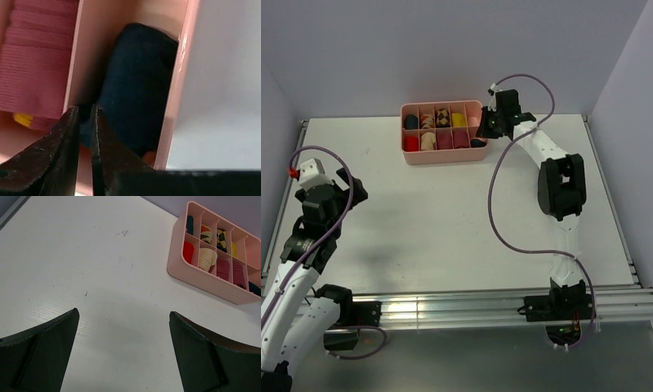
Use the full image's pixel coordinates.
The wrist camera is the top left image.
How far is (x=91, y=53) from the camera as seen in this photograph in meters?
0.192

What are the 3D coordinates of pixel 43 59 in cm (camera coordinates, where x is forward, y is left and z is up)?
(18.6, 5.1, 2.3)

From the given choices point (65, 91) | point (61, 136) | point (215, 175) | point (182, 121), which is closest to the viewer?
point (215, 175)

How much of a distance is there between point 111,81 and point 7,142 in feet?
0.254

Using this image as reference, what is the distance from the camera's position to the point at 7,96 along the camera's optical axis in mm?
194

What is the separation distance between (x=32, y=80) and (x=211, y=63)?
11.8cm

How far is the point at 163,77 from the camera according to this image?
7.58 inches

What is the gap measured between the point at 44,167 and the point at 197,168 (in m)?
0.170

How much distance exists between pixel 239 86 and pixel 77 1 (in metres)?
0.119

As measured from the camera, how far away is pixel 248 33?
0.700 feet

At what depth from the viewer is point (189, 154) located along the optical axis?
0.236 metres

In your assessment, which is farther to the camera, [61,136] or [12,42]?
[12,42]

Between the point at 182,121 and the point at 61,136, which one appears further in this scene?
the point at 182,121

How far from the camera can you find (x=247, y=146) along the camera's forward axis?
8.83 inches

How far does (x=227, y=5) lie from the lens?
0.214m

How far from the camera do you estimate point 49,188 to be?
0.084 m

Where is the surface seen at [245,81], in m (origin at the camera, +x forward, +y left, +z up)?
(0.218, -0.074, 0.011)

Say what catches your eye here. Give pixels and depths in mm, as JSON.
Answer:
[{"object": "dark sock roll", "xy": [139, 85], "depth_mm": 187}]
